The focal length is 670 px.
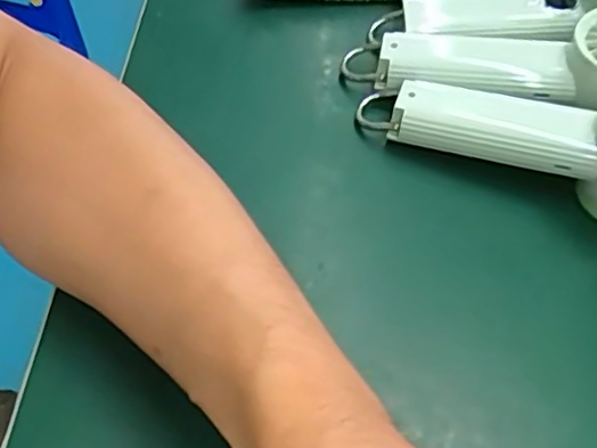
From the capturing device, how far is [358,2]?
50.2cm

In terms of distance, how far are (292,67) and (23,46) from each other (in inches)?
7.81

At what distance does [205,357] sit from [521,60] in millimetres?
291

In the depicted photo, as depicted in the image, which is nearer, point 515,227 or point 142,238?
point 142,238

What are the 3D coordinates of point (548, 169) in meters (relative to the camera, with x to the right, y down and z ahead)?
(0.140, -0.030, 0.388)

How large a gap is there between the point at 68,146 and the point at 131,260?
62mm

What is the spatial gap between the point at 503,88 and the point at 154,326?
0.262 metres

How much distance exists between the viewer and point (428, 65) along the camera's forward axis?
42.3 cm

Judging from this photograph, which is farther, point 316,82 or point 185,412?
point 316,82

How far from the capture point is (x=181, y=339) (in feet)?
0.816

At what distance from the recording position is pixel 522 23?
446mm

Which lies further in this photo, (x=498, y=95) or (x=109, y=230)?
(x=498, y=95)

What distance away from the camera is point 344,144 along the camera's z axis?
0.427 meters

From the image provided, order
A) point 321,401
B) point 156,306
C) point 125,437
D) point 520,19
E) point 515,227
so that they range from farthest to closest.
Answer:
point 520,19 → point 515,227 → point 125,437 → point 156,306 → point 321,401

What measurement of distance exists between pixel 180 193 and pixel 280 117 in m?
0.186

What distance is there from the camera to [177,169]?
287 millimetres

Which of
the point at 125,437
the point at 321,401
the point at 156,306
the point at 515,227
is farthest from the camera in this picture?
the point at 515,227

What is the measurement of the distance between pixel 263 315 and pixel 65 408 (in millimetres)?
125

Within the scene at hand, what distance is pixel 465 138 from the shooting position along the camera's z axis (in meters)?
0.396

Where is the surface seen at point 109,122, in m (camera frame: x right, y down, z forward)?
(-0.083, -0.044, 0.295)

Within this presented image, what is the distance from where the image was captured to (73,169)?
0.282 meters

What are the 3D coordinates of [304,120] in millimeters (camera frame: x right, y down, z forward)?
(3, -67, 443)

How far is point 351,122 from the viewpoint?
16.97 inches
